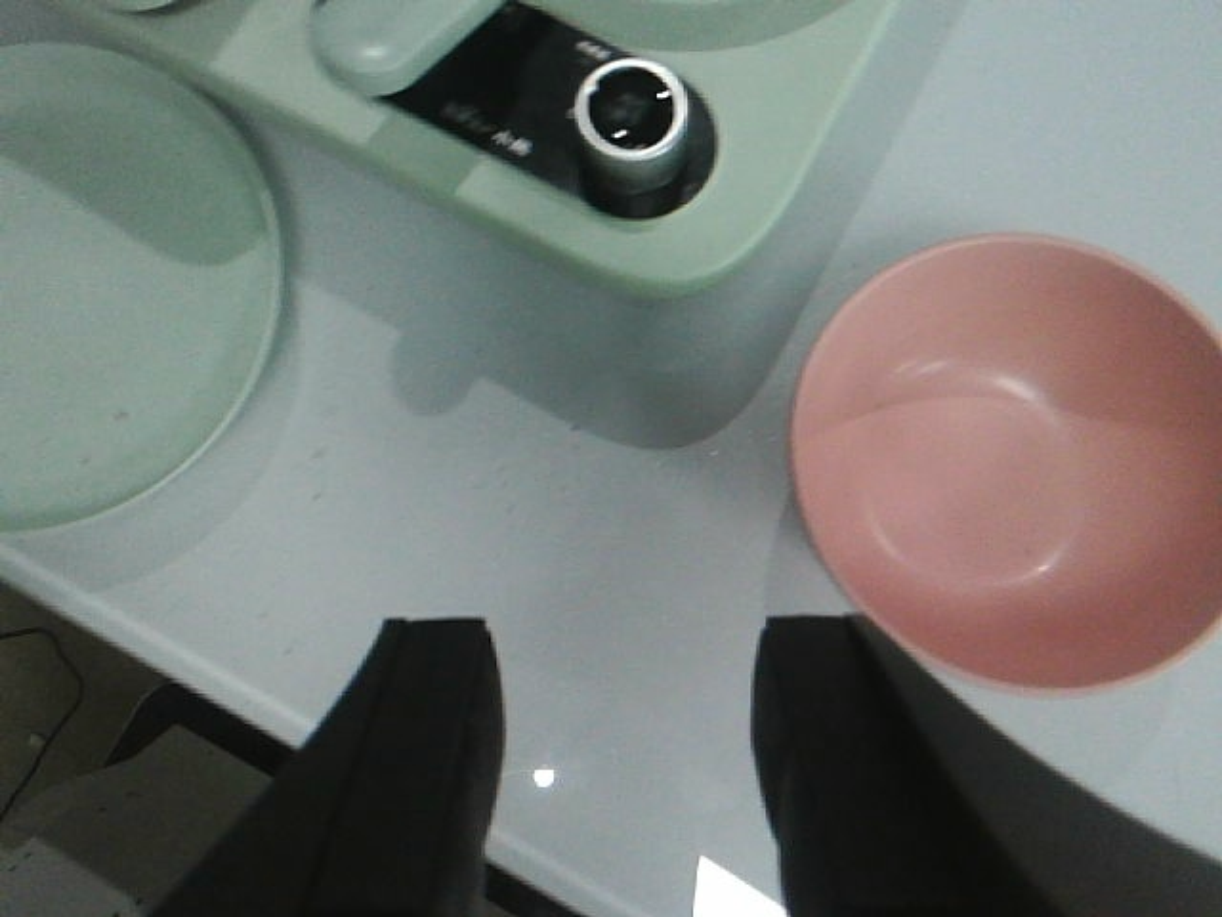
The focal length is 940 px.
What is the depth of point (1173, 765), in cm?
31.2
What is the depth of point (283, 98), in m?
0.300
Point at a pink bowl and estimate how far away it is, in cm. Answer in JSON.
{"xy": [1007, 409], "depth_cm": 31.6}
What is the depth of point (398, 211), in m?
0.357
